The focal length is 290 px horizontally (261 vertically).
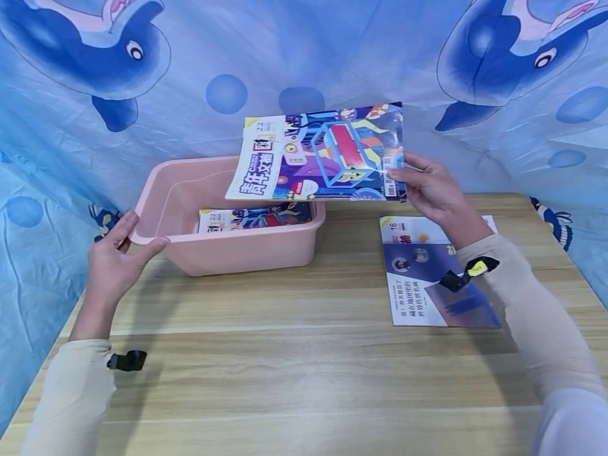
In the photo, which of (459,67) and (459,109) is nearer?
(459,67)

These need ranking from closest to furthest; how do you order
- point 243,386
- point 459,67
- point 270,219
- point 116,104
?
1. point 459,67
2. point 243,386
3. point 116,104
4. point 270,219

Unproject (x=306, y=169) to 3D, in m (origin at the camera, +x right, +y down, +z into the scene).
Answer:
(0.004, -0.101, 0.458)

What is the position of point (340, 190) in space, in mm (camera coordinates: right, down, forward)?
(52, -59, 421)

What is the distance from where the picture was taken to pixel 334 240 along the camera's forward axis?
2.168ft

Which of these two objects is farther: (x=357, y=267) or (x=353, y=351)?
(x=357, y=267)

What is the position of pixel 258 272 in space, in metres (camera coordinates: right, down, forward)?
(-0.093, 0.103, 0.613)

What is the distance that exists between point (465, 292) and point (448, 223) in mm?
214

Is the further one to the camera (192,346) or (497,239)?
(192,346)

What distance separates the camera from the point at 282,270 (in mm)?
608

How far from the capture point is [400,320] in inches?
20.57

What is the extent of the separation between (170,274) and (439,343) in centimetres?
53.6

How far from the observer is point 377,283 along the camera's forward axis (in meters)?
0.575

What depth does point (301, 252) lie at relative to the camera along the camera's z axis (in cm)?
56.9

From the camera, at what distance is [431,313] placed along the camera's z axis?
52.8 cm

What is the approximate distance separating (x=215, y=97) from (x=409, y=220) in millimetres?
493

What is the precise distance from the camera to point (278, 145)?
0.486 metres

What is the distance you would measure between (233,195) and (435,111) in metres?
0.388

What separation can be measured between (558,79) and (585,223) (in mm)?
324

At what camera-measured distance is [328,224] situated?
0.704 meters

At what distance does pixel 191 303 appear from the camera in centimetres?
58.0

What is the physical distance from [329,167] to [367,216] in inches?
11.54

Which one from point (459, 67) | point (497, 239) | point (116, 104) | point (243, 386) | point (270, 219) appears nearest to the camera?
point (497, 239)
